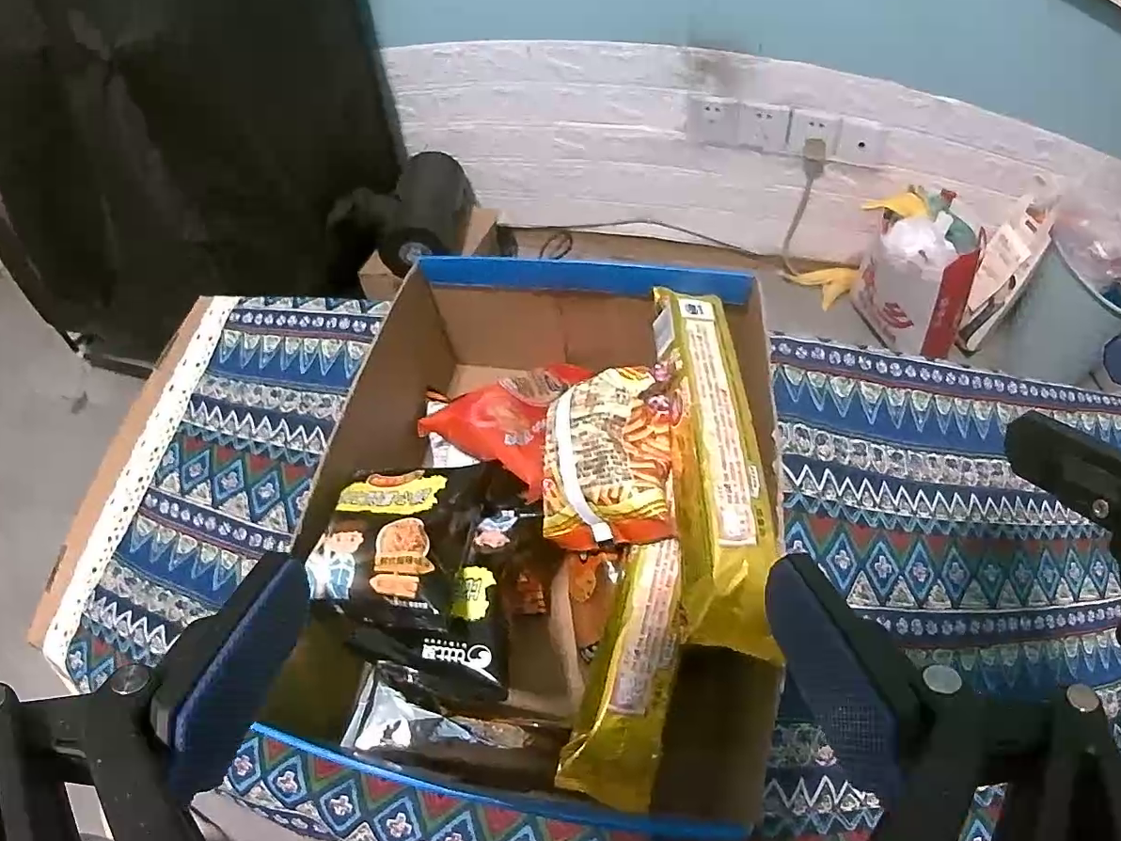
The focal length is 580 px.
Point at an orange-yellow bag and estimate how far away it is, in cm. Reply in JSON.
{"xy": [614, 465], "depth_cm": 24.6}
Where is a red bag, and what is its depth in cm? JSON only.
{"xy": [492, 418], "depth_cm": 29.8}
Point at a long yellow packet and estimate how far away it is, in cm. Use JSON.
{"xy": [718, 436], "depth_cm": 24.3}
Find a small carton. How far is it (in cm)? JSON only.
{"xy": [481, 230], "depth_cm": 98.5}
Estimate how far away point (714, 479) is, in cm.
22.8
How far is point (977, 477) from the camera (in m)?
0.351
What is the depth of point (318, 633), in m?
0.273
